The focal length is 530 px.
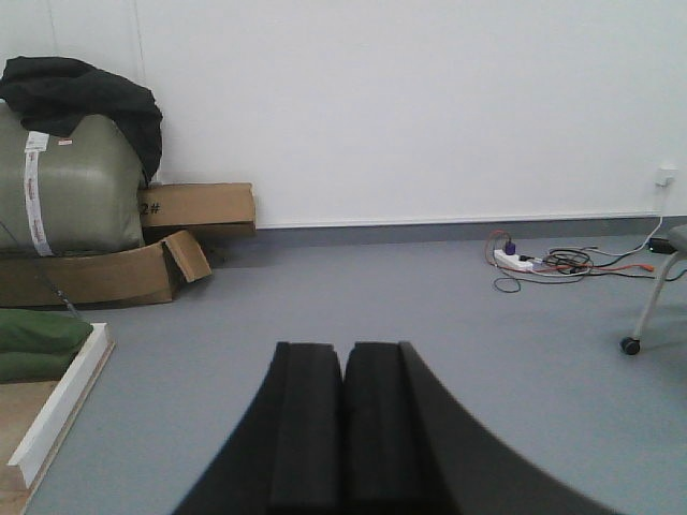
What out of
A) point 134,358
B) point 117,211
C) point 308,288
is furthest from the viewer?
point 308,288

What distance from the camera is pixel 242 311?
6.598ft

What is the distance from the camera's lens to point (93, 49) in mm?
2246

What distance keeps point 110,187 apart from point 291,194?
84.3cm

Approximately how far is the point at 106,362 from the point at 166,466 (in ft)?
1.807

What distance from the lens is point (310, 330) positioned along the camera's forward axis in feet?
6.156

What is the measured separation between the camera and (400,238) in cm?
266.4

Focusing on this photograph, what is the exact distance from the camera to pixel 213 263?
243.1cm

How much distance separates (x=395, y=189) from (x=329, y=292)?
0.693 meters

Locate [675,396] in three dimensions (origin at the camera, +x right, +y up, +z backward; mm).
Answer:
(955, -451, -1539)

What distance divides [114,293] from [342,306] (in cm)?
86.0

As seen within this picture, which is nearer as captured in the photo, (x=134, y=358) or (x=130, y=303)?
(x=134, y=358)

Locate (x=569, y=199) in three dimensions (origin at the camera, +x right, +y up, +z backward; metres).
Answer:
(1.132, 0.205, -2.677)

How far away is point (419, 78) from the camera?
238.6 cm

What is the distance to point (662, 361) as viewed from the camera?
1.714 m

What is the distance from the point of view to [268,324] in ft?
6.316

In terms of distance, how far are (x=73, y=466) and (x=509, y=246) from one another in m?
1.921

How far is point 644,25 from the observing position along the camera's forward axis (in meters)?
2.381

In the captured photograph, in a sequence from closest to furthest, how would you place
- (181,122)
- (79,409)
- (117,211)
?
1. (79,409)
2. (117,211)
3. (181,122)

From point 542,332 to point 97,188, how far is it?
1.670 meters

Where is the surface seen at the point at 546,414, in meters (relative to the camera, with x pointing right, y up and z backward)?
(0.558, -0.481, -1.469)

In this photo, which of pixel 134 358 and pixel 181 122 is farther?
pixel 181 122

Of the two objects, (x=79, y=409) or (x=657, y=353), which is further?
(x=657, y=353)
